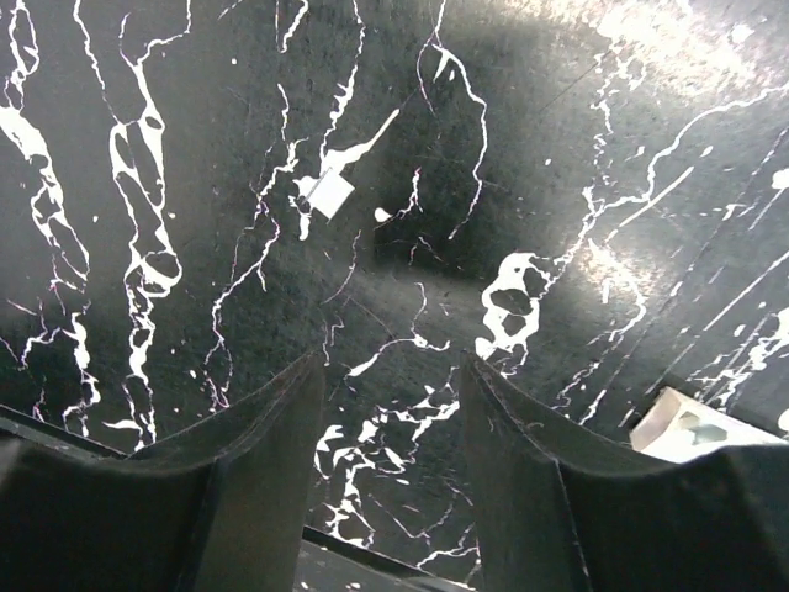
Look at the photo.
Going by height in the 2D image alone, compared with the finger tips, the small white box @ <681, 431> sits lower.
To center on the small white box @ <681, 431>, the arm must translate right.
